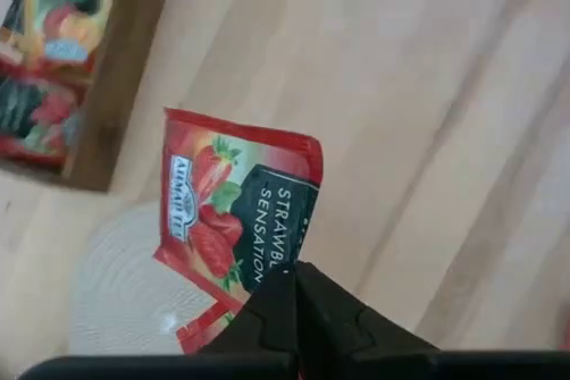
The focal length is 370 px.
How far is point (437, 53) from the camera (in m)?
0.250
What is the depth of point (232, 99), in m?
0.296
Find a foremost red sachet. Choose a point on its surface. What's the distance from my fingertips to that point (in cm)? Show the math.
Where the fingertips would meet: at (288, 272), depth ≈ 11.0 cm
Foremost red sachet: at (242, 170), depth ≈ 11.6 cm
Forward = object depth - fingertip depth = 11.6 - 11.0 = 0.6 cm
Right of the fingertips ≈ -1.4 cm
Down from the fingertips ≈ -3.1 cm
Straight-line distance = sqrt(forward^2 + right^2 + down^2) = sqrt(0.6^2 + (-1.4)^2 + (-3.1)^2) = 3.5 cm
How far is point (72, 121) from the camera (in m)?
0.287
